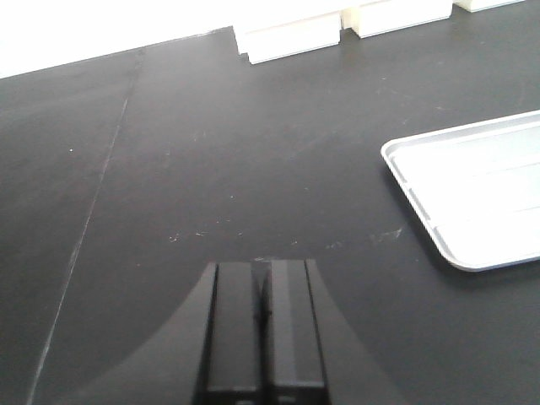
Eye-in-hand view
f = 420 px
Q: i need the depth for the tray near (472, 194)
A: 30.1 cm.
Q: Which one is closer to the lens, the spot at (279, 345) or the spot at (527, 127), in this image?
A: The spot at (279, 345).
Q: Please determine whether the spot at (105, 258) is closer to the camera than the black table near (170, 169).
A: Yes.
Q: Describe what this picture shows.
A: A robot's dark gripper points over a scuffed black tabletop with a shallow white tray on the right and white containers along the far edge.
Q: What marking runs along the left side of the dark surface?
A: A thin, pale line
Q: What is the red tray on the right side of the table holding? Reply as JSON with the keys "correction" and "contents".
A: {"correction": "The tray on the right is white, not red.", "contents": "Nothing can be seen in the visible part of it."}
